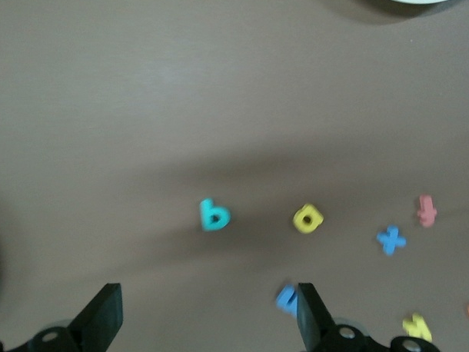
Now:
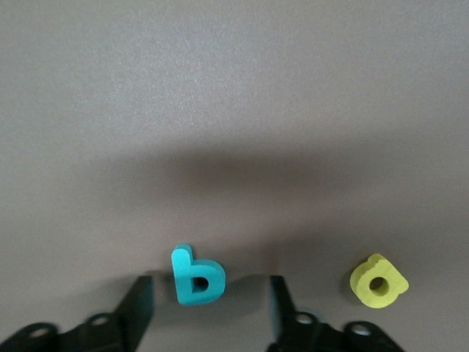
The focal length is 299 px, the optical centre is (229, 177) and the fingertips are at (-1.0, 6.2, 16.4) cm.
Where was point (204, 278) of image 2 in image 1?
[218, 216]
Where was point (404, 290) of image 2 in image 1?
[320, 222]
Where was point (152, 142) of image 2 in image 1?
[188, 153]
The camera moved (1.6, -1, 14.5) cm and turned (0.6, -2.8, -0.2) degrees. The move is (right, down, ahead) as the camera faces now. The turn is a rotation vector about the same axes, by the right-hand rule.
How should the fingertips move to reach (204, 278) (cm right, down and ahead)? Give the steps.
Same point in image 1: (218, 216)
Lens distortion: small
Corrected for the turn = (218, 216) rotated by (-0.6, 2.8, 0.2) degrees = (232, 219)
Disparity in y = 219 - 278 = -59 px
Pixels from centre = 219 - 177 = 42 px
Depth = (focal length * move down - pixels from centre * move ahead) / disparity = (299 * (-1) - 42 * 14.5) / (-59) = (-299 - 609) / (-59) = -908 / (-59) = 15.4 cm
Right of the camera = (x - centre x) * depth / focal length = (204 - 229) * 15.4 / 299 = -1.3 cm
Down from the camera = (y - centre y) * depth / focal length = (278 - 177) * 15.4 / 299 = 5.2 cm
From the fingertips = (right, down, depth) - fingertips = (-1.3, 5.2, 15.4) - (-1.0, 6.2, 16.4) = (-0.3, -1.0, -1.0) cm
Is that point where the fingertips would close? maybe
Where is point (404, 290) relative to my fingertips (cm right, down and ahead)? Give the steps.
Same point in image 1: (320, 222)
Lens distortion: small
Corrected for the turn = (320, 222) rotated by (-0.6, 2.8, 0.2) degrees = (336, 226)
Disparity in x = 336 - 404 = -68 px
Pixels from centre = 336 - 229 = 107 px
Depth = (focal length * move right - pixels from centre * move ahead) / disparity = (299 * 1.6 - 107 * 14.5) / (-68) = (478.4 - 1551.5) / (-68) = -1073.1 / (-68) = 15.8 cm
Right of the camera ~ 9.4 cm
Down from the camera ~ 6.1 cm
From the fingertips = (right, down, depth) - fingertips = (9.4, 6.1, 15.8) - (-1.0, 6.2, 16.4) = (10.4, -0.1, -0.6) cm
Is that point where the fingertips would close? no
